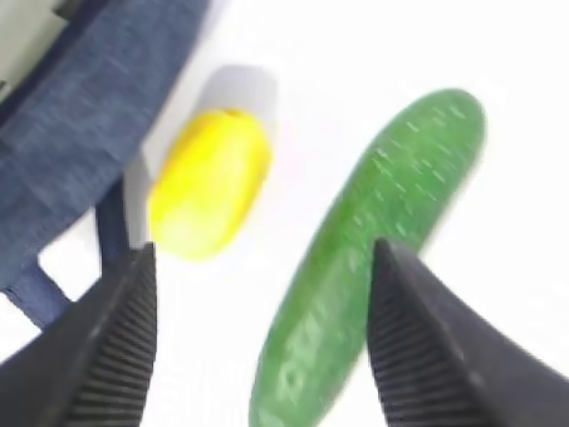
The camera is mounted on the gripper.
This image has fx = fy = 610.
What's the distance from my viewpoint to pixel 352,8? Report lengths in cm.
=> About 25.9 centimeters.
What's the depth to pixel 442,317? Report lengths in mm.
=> About 92 millimeters.
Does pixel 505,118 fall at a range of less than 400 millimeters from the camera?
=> Yes.
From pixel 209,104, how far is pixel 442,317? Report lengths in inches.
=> About 8.6 inches.
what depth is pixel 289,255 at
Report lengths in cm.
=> About 27.6 centimeters.
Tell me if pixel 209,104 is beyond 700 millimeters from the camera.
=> No.
